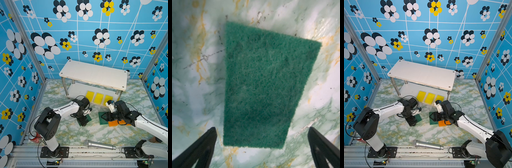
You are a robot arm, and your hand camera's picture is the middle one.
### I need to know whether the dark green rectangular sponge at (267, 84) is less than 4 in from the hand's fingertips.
Yep

